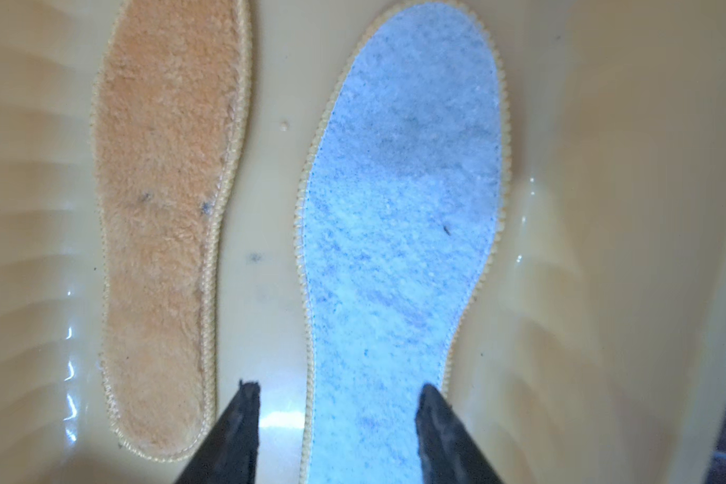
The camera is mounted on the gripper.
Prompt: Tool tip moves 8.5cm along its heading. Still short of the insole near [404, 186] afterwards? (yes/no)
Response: No

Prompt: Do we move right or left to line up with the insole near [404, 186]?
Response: Right!

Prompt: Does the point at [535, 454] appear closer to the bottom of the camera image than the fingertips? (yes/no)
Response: Yes

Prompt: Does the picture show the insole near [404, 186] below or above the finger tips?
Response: Above

